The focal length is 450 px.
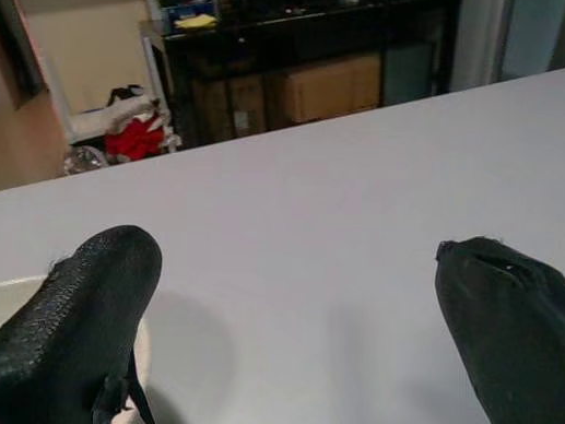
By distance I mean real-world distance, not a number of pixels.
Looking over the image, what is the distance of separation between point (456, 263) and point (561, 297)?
0.080 feet

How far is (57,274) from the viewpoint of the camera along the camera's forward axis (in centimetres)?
7.2

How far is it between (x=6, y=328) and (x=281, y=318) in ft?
0.900

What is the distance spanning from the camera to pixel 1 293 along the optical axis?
10.75 inches

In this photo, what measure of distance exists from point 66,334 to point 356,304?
11.39 inches

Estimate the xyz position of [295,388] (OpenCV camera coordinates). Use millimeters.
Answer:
(8, 109, 275)

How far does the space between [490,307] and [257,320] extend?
261mm

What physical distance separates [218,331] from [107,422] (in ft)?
0.841

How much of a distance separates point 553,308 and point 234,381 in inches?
9.61

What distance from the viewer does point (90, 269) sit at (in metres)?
0.072

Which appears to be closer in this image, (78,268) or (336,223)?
(78,268)

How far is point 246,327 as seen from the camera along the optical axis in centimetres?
32.2

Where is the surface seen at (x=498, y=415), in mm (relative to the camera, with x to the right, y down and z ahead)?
(39, 36, 81)

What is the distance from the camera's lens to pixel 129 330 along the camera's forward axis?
3.10 inches

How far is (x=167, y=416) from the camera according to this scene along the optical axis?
0.865ft

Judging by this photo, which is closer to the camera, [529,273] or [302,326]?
[529,273]

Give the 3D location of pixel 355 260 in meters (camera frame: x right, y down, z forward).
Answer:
(0.062, 0.041, 0.379)

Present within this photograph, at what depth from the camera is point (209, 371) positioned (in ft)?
0.955

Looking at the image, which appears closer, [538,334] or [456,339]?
[538,334]

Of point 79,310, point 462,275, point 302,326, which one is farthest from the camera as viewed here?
point 302,326

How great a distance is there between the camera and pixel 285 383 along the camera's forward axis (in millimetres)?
279

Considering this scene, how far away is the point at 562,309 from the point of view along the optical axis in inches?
2.67

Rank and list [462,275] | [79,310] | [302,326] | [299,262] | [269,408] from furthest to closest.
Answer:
[299,262]
[302,326]
[269,408]
[462,275]
[79,310]
